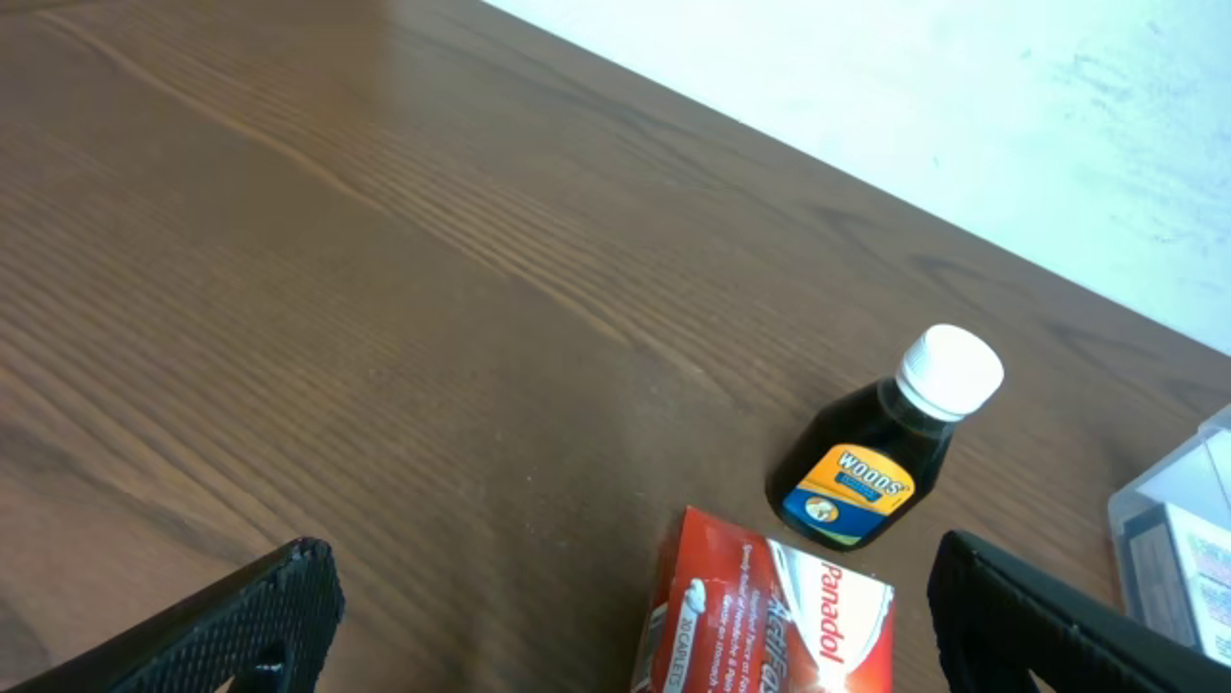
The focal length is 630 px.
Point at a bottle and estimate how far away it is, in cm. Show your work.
Location: (856, 472)
Opposite edges: (852, 394), (931, 486)
Apparent size = sqrt((931 - 852)^2 + (486 - 394)^2) = 121 px
Actual size ≈ 4.6 cm
Distance from the camera = focal length * actual size / apparent size = 630 * 4.6 / 121 = 24.0 cm
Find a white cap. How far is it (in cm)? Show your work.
Location: (951, 374)
Opposite edges: (916, 341), (980, 405)
Apparent size = sqrt((980 - 916)^2 + (405 - 341)^2) = 91 px
Actual size ≈ 3.1 cm
Distance from the camera = focal length * actual size / apparent size = 630 * 3.1 / 91 = 21.5 cm
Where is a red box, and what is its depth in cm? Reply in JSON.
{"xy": [772, 622], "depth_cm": 21.3}
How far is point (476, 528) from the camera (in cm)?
24.5
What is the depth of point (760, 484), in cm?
29.9
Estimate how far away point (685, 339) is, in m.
0.356
